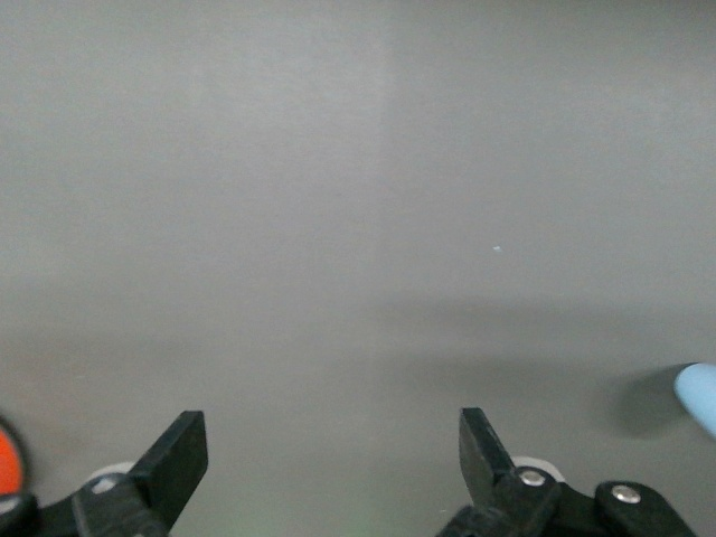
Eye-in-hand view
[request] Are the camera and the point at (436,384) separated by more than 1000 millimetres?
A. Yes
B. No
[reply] B. No
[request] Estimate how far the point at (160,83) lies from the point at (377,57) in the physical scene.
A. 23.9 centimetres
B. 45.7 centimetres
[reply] A. 23.9 centimetres
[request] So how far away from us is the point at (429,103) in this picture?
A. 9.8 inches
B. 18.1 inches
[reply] B. 18.1 inches
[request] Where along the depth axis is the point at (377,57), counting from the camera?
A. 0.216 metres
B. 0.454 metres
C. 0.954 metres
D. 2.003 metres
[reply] B. 0.454 metres
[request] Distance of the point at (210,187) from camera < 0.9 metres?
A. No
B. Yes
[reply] B. Yes
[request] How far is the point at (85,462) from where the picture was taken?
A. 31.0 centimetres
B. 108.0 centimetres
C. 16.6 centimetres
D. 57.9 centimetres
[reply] D. 57.9 centimetres
